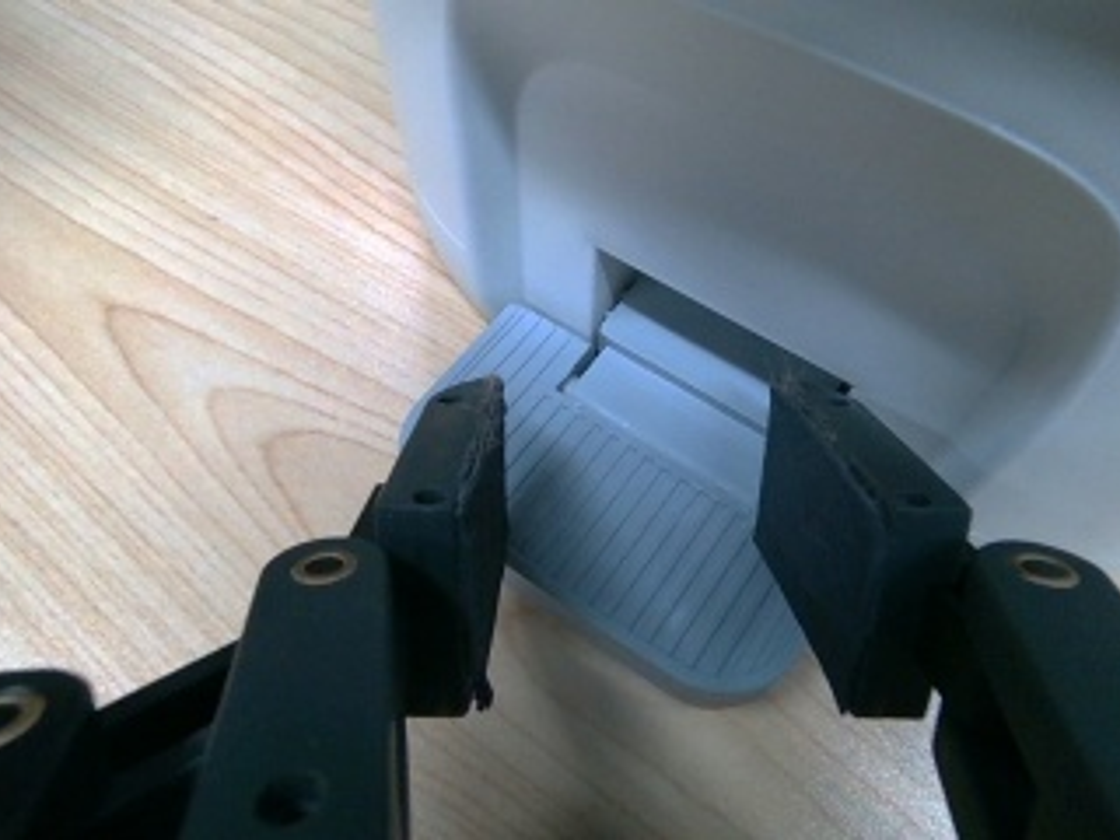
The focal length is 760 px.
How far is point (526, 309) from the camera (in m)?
0.129
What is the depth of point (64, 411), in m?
0.131
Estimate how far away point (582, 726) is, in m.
0.107
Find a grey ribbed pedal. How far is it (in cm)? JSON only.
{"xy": [631, 547], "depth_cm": 11.2}
